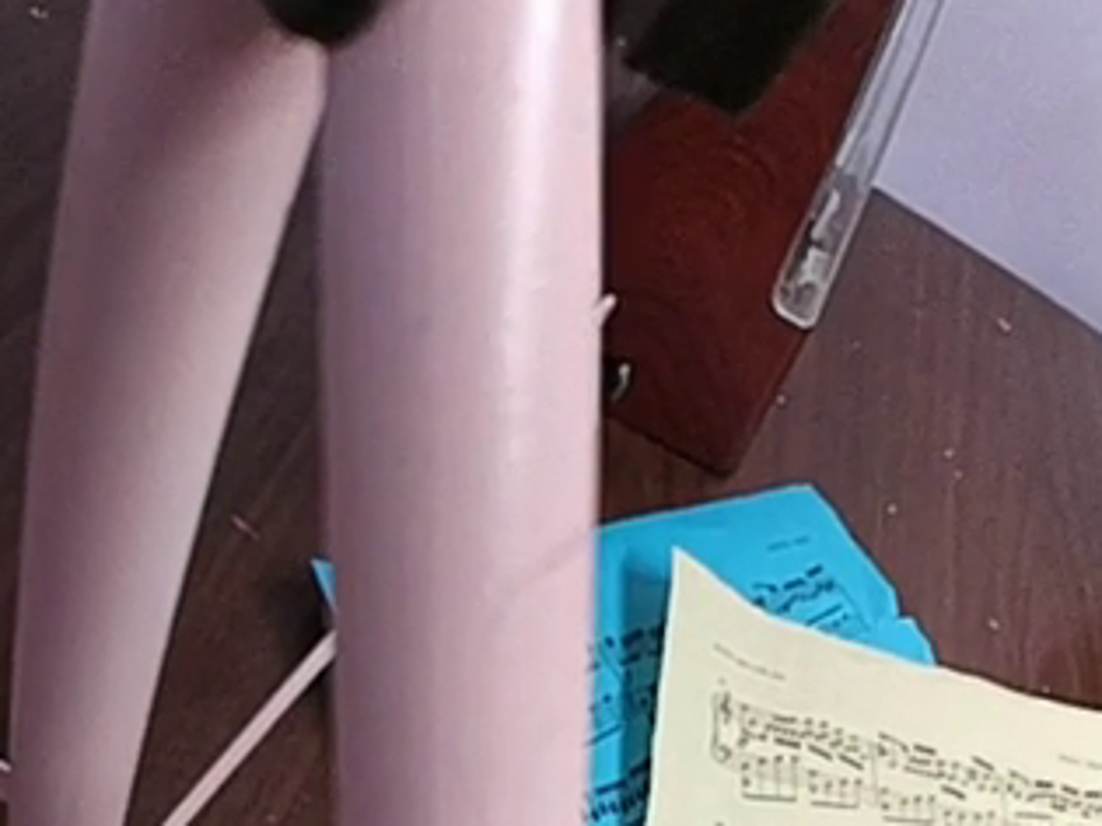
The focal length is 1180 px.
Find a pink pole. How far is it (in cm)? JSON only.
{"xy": [463, 113], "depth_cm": 4.8}
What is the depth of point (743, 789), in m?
0.321
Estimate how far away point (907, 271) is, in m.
0.552
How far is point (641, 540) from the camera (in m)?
0.365
